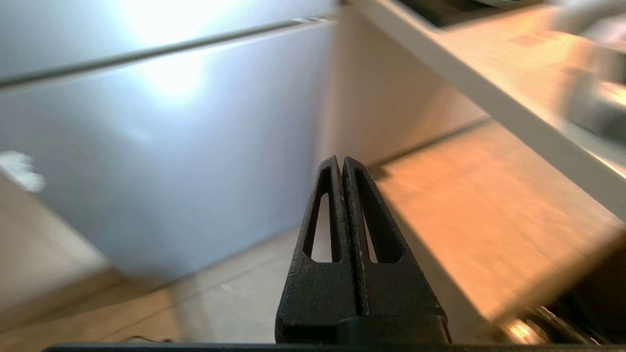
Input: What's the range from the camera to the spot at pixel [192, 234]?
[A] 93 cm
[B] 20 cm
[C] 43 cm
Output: A
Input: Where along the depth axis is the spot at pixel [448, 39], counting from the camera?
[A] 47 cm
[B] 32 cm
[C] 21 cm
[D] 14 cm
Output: A
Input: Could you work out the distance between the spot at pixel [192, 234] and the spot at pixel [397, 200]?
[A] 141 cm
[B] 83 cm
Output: B
